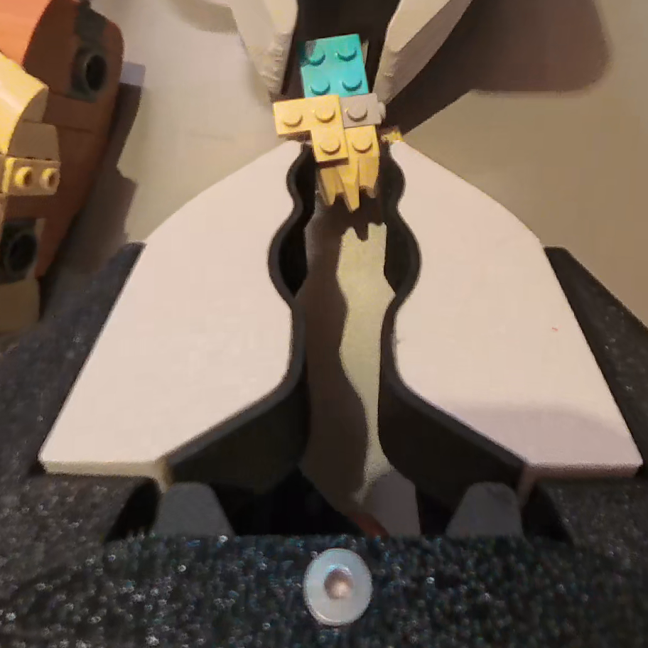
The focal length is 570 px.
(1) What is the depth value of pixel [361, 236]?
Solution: About 16.0cm.
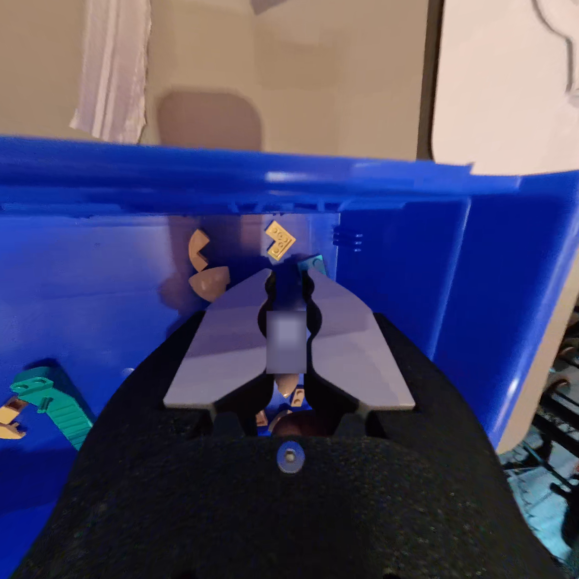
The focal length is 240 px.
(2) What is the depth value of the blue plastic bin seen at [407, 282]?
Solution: About 10.2cm.
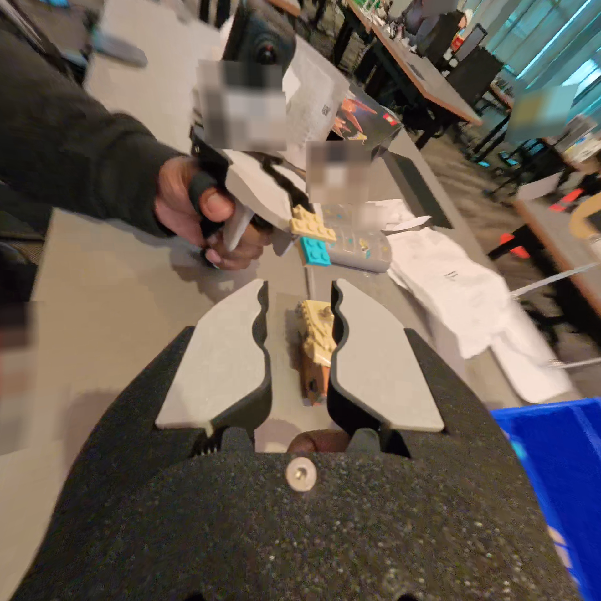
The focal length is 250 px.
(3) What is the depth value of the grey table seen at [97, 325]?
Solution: About 21.6cm.
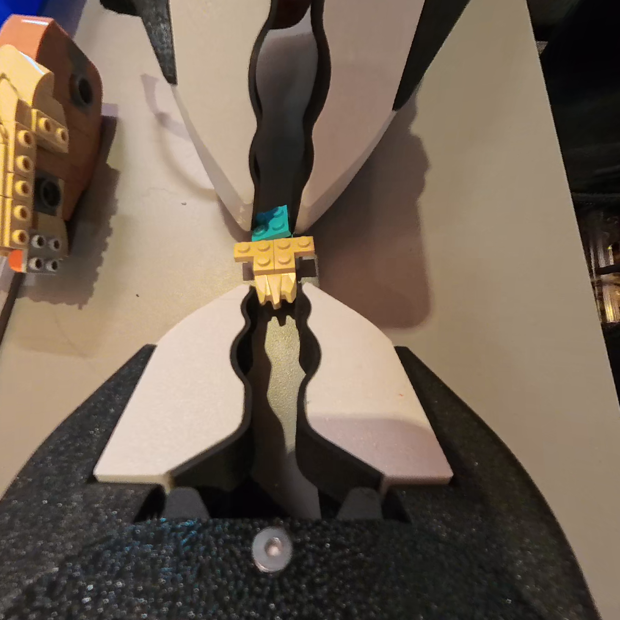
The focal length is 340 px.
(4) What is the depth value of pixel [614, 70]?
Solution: About 20.9cm.
